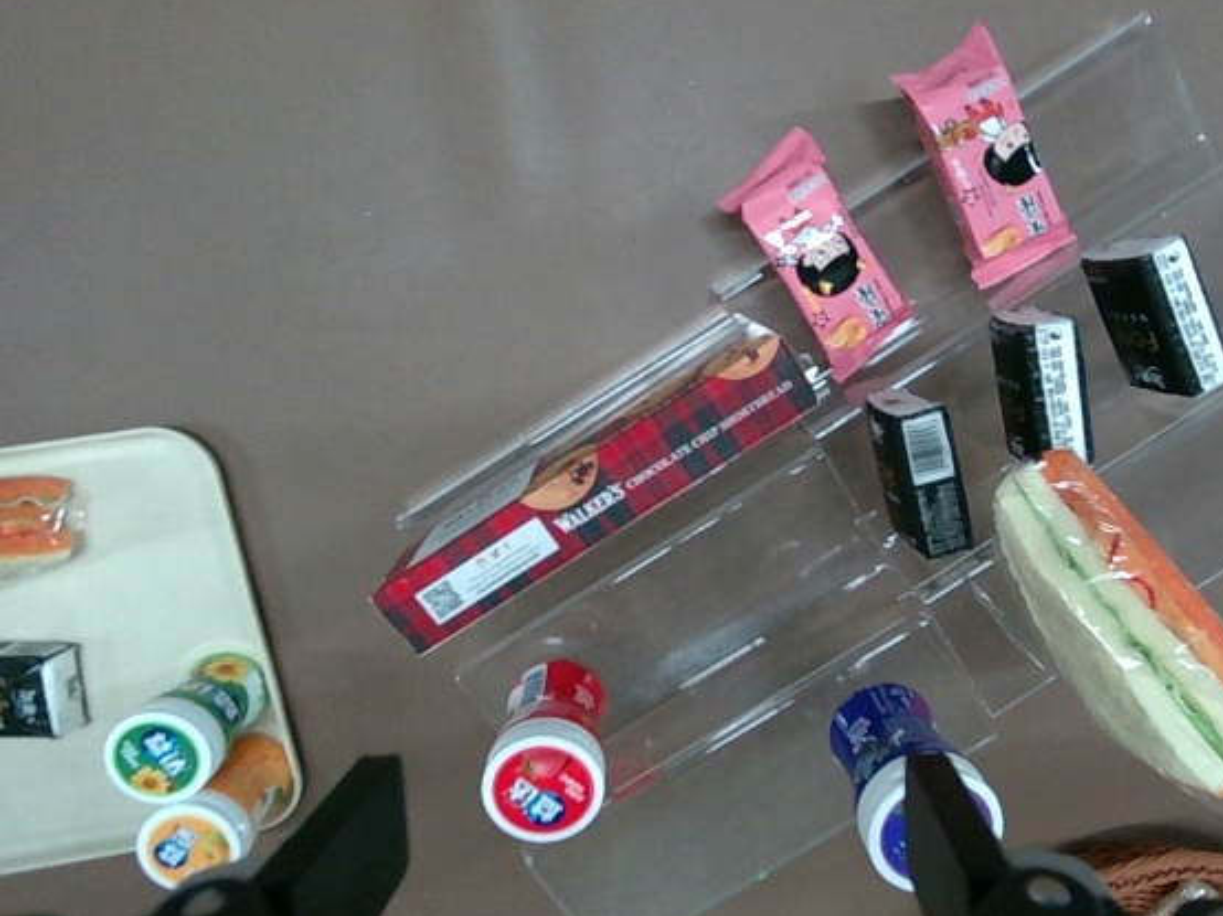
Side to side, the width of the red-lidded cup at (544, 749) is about 5.1 cm.
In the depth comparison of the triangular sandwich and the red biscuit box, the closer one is the triangular sandwich.
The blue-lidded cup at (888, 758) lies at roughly 34.8 cm from the camera.
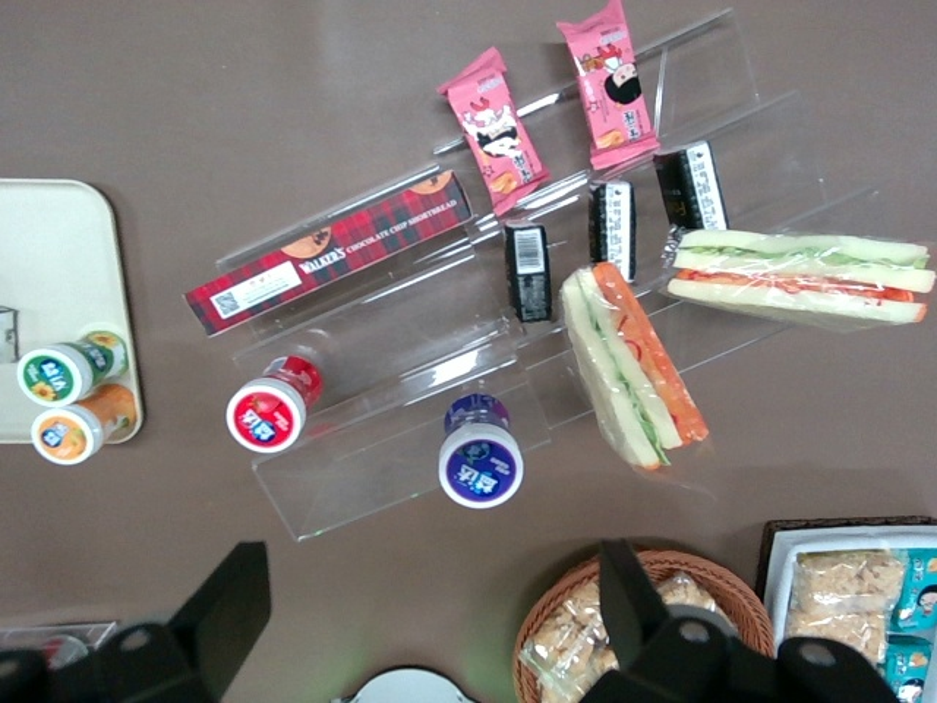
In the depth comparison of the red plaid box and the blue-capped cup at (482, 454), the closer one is the blue-capped cup.
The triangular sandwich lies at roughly 37.0 cm from the camera.
